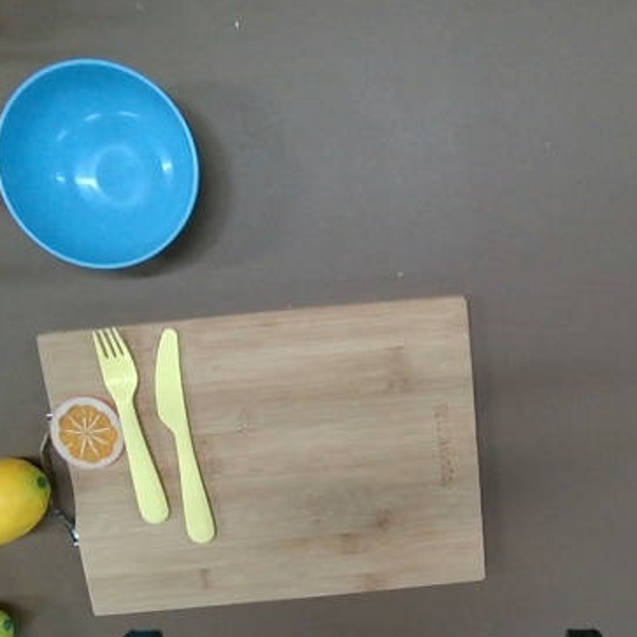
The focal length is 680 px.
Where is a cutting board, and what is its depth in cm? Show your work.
Pixel: (330, 415)
Edge pixels: (70, 473), (474, 438)
Span in pixels = √((474 - 70)² + (473 - 438)²) = 406 px
Real span ≈ 32.3 cm
Depth = focal length · real span / span in pixels = 680 · 32.3 / 406 = 54.1 cm
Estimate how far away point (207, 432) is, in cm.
53.6
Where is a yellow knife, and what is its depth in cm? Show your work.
Pixel: (167, 371)
Edge pixels: (160, 339), (201, 542)
Span in pixels = √((201 - 160)² + (542 - 339)²) = 207 px
Real span ≈ 16.7 cm
Depth = focal length · real span / span in pixels = 680 · 16.7 / 207 = 54.9 cm
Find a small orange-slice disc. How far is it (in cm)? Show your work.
Pixel: (85, 432)
Edge pixels: (50, 432), (120, 432)
Span in pixels = 120 - 50 = 70 px
Real span ≈ 5.5 cm
Depth = focal length · real span / span in pixels = 680 · 5.5 / 70 = 53.4 cm
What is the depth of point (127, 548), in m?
0.553
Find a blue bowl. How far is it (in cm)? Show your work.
Pixel: (97, 174)
Edge pixels: (95, 60), (95, 267)
Span in pixels = 267 - 60 = 207 px
Real span ≈ 13.7 cm
Depth = focal length · real span / span in pixels = 680 · 13.7 / 207 = 45.0 cm
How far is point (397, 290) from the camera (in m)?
0.532
